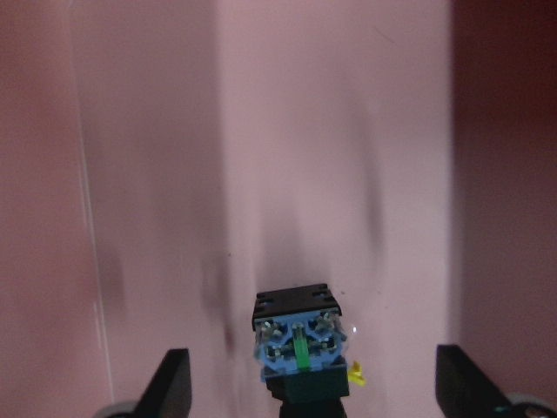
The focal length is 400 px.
Q: Which has the larger distance to the camera, point column 363, row 336 or point column 111, row 95? Reply in plain English.
A: Between point column 111, row 95 and point column 363, row 336, the one that lies farther from the camera is point column 363, row 336.
Q: Report the depth value at point column 131, row 88. Reply in plain English.
A: Point column 131, row 88 sits 6.5 inches from the camera.
Q: What is the depth value of point column 357, row 243? Reply in plain English.
A: Point column 357, row 243 is at a depth of 7.2 inches.
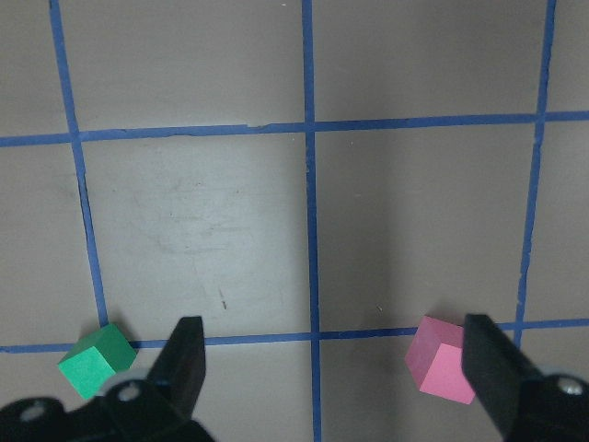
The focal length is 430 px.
Q: Which has the larger distance to the camera, point column 235, row 414 or point column 427, row 159? Reply in plain English.
A: Between point column 427, row 159 and point column 235, row 414, the one that lies farther from the camera is point column 235, row 414.
Q: Report the depth value at point column 41, row 324. Reply in plain English.
A: Point column 41, row 324 sits 19.1 inches from the camera.
Q: What is the depth value of point column 417, row 135? Reply in plain English.
A: Point column 417, row 135 is at a depth of 17.5 inches.
